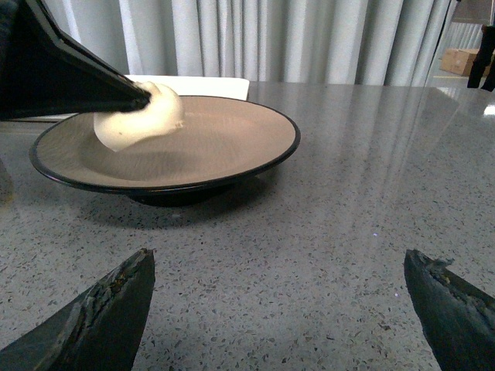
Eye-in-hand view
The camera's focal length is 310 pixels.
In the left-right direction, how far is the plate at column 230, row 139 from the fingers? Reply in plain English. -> Relative to the jaws, the side-to-side position of the plate at column 230, row 139 is 2.6 centimeters left.
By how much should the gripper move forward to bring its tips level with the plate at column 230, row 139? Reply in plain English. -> The axial distance from the jaws to the plate at column 230, row 139 is 22.4 centimeters.
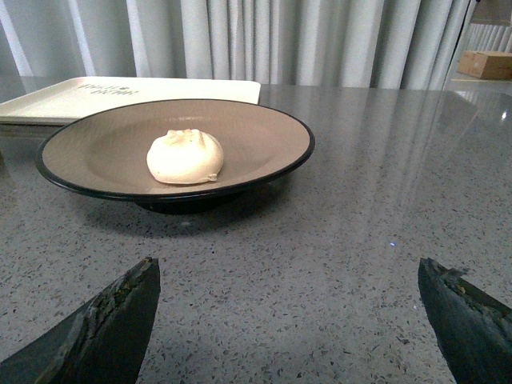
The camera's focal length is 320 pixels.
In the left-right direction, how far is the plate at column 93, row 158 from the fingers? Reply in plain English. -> Relative to the jaws, the side-to-side position of the plate at column 93, row 158 is 14.2 centimeters left.
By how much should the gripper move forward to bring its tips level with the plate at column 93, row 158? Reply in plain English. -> The axial distance from the jaws to the plate at column 93, row 158 is 16.4 centimeters.
